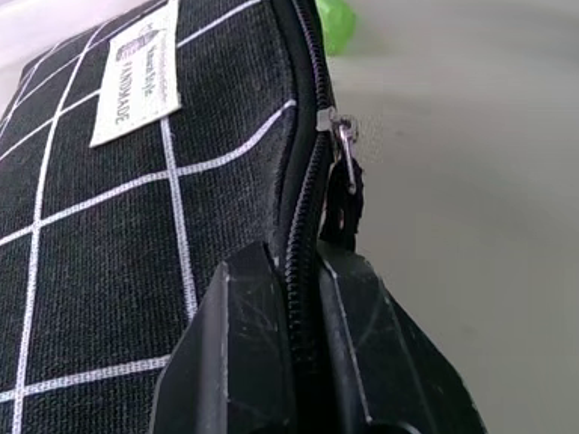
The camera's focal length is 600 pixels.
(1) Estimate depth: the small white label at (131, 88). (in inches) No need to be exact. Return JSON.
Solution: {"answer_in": 6}
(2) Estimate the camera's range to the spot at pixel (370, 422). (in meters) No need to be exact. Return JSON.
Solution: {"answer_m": 0.06}
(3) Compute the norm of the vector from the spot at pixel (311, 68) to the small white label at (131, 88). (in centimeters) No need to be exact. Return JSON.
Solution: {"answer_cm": 6}
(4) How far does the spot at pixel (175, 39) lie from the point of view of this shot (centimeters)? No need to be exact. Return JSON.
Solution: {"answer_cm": 17}
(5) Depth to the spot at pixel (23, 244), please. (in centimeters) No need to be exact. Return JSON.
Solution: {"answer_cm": 14}
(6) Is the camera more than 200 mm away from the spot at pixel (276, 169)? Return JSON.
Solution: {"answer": false}
